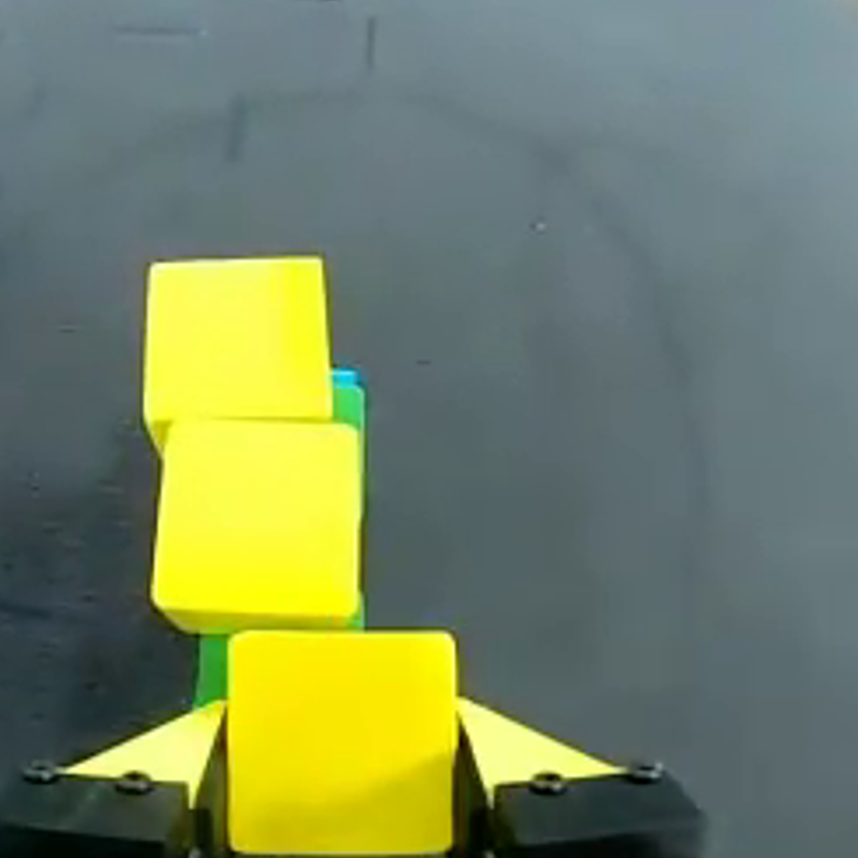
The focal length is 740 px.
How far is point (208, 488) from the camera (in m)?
0.111
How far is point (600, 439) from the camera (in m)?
0.218
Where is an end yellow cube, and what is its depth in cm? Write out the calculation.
Location: (239, 327)
Opposite edges: (144, 356), (326, 344)
Size in the image = √((326 − 144)² + (356 − 344)²) = 182 px
Real size ≈ 3.1 cm
Depth = focal length × real size / size in the image = 740 × 3.1 / 182 = 12.6 cm
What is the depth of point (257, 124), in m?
0.254
